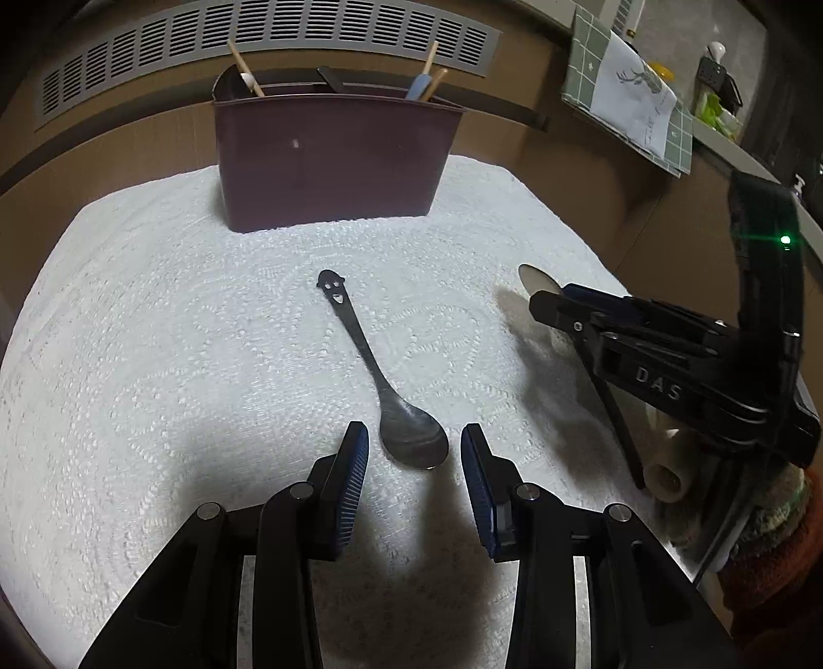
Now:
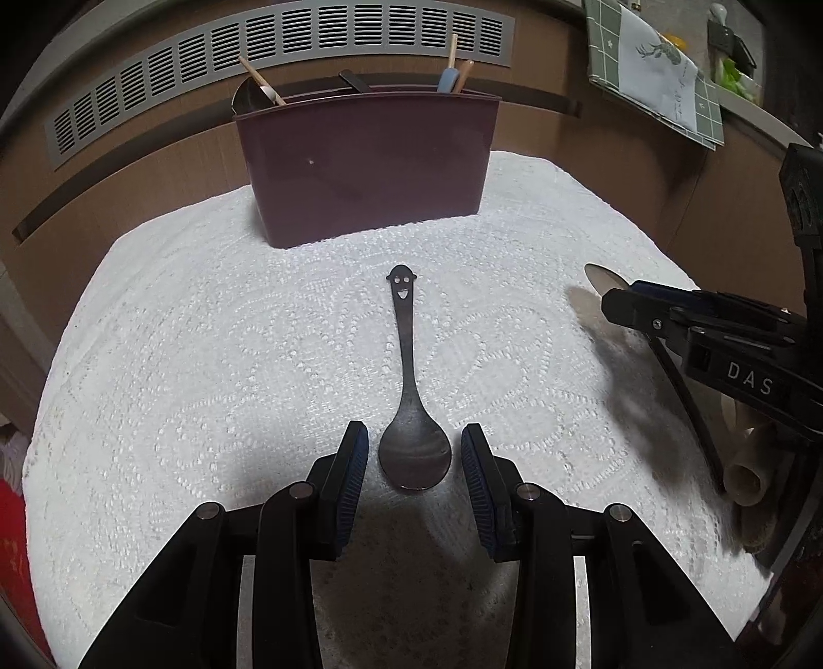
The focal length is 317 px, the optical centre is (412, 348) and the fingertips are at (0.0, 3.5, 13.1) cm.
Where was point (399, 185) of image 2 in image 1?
[356, 183]
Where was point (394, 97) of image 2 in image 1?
[363, 100]
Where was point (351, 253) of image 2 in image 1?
[303, 243]
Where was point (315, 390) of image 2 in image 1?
[259, 368]
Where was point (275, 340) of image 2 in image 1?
[226, 320]
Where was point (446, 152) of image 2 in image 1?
[406, 156]
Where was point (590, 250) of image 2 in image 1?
[531, 259]
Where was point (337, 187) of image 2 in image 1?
[298, 179]
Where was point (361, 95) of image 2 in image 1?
[332, 96]
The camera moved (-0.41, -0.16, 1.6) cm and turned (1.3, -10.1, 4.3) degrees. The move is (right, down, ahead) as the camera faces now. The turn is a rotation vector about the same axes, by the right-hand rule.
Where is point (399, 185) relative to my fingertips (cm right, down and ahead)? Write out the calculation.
Match in image 1: (356, 183)
Lens distortion: too large to triangulate
Estimated depth ≈ 20.7 cm
Right of the camera ≈ -0.9 cm
Down from the camera ≈ -11.7 cm
From the fingertips = (right, down, depth) - fingertips = (-0.9, -11.7, 20.7) - (0.0, 3.5, 13.1) = (-0.9, -15.2, 7.6) cm
Between the fingers? no
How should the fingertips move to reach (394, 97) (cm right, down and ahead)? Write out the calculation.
Match in image 1: (363, 100)
Lens distortion: noticeable, but triangulation still works here
Corrected for the turn = (363, 100) rotated by (-1.3, 10.1, -4.3) degrees = (402, 117)
Shift in y = 117 - 97 = 20 px
Pixels from centre = 117 - 348 = -231 px
Depth = (focal length · move down - pixels from centre · move ahead) / shift = (317 · (-0.16) - (-231) · 1.6) / 20 = (-50.72 - (-369.6)) / 20 = 318.88 / 20 = 15.9 cm
Right of the camera ≈ -1.1 cm
Down from the camera ≈ -16.4 cm
From the fingertips = (right, down, depth) - fingertips = (-1.1, -16.4, 15.9) - (0.0, 3.5, 13.1) = (-1.1, -19.9, 2.8) cm
Between the fingers? no
